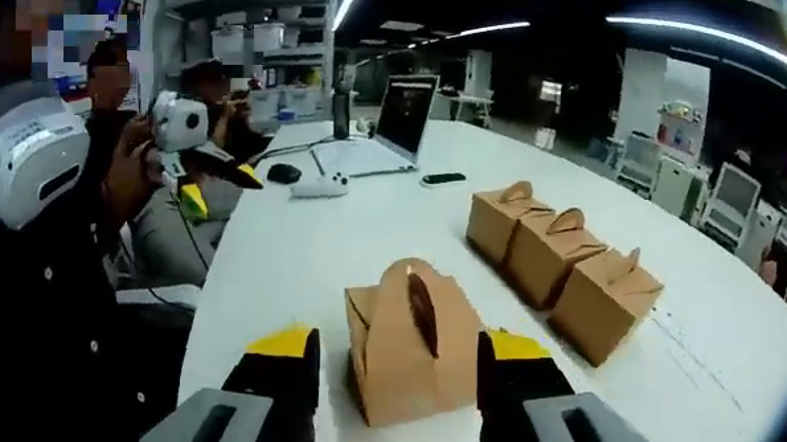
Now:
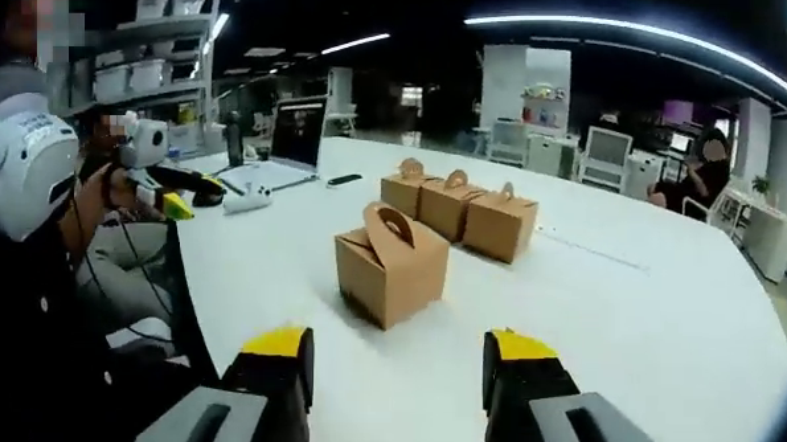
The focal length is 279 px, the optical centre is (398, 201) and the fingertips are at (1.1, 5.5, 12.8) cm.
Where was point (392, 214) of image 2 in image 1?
[422, 288]
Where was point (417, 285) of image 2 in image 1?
[421, 397]
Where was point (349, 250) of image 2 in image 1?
[352, 319]
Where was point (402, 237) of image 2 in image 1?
[423, 327]
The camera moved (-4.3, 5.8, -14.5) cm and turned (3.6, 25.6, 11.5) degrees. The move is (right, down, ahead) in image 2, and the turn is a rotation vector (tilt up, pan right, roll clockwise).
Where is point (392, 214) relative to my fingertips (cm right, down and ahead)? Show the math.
Match in image 1: (422, 288)
Lens distortion: small
Corrected for the turn = (422, 288) rotated by (-3.6, -25.6, -11.5) degrees = (314, 319)
Disparity in y = 319 - 214 = 105 px
Pixels from centre = 319 - 201 = 118 px
Depth = (focal length * move down - pixels from centre * move ahead) / disparity = (279 * 5.8 - 118 * (-14.5)) / 105 = (1618.2 - (-1711)) / 105 = 3329.2 / 105 = 31.7 cm
Right of the camera = (x - centre x) * depth / focal length = (392 - 398) * 31.7 / 279 = -0.7 cm
Down from the camera = (y - centre y) * depth / focal length = (214 - 201) * 31.7 / 279 = 1.5 cm
From the fingertips = (right, down, depth) - fingertips = (-0.7, 1.5, 31.7) - (1.1, 5.5, 12.8) = (-1.8, -4.0, 18.9) cm
Between the fingers? no
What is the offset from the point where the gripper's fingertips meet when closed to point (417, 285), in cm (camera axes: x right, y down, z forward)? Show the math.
Match in image 1: (421, 397)
Lens distortion: too large to triangulate
Depth ~ 30.0 cm
Right of the camera ~ 2.1 cm
Down from the camera ~ 9.3 cm
From the fingertips = (right, down, depth) - fingertips = (2.1, 9.3, 30.0) - (1.1, 5.5, 12.8) = (1.0, 3.8, 17.2) cm
Between the fingers? no
